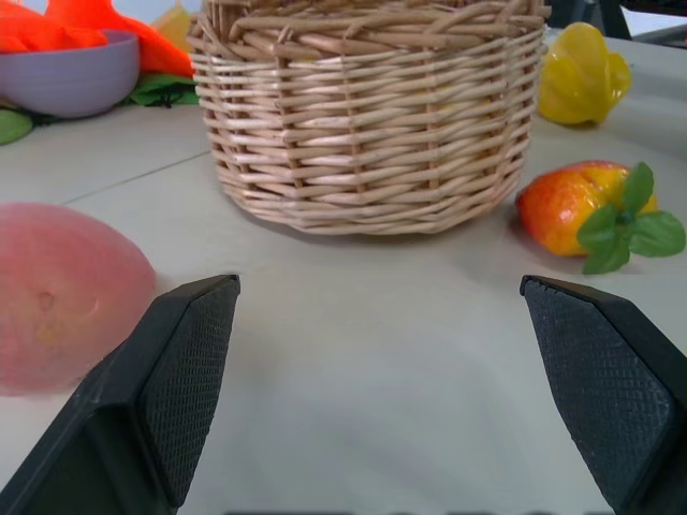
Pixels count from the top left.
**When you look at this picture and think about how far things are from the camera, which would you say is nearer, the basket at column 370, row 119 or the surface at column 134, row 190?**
basket at column 370, row 119

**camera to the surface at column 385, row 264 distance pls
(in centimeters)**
21.4

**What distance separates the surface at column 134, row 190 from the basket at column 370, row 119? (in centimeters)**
17.9

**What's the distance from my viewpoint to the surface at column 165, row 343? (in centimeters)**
6.7

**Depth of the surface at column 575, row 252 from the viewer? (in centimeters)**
20.3

